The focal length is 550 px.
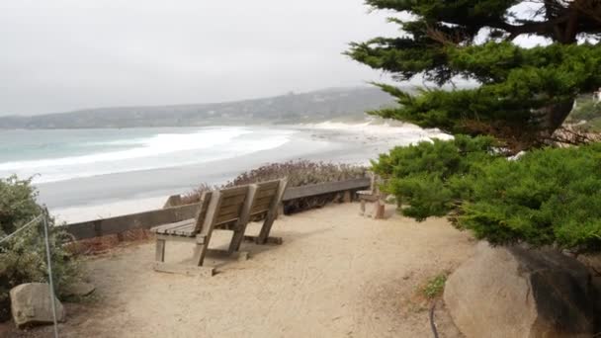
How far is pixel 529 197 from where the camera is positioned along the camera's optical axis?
3.01m

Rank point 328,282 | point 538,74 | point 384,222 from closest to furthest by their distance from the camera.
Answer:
point 538,74 → point 328,282 → point 384,222

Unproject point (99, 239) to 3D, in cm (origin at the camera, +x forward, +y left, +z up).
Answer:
(875, 319, -112)

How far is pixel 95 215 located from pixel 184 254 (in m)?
8.38

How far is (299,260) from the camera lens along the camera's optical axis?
284 inches

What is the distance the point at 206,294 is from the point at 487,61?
145 inches

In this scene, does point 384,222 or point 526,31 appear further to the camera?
point 384,222

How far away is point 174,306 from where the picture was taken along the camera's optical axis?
18.1 ft

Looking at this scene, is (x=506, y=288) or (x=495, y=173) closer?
(x=495, y=173)

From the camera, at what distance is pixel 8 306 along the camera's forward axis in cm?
493

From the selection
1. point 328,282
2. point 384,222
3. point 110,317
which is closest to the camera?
point 110,317

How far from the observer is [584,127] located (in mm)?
5902

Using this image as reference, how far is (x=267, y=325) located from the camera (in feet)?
16.2

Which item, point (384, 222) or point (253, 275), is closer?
point (253, 275)

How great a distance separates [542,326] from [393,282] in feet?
7.23

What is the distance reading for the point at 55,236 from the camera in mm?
5953

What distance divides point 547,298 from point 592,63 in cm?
176

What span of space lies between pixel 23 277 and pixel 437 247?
16.8ft

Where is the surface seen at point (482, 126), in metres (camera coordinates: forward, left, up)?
(4.67, -1.54, 0.36)

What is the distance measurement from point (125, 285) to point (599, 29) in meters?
6.00

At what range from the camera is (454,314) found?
470cm

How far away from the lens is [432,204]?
3.76 m

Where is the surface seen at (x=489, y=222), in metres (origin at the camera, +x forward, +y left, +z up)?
(3.04, -1.04, -0.30)
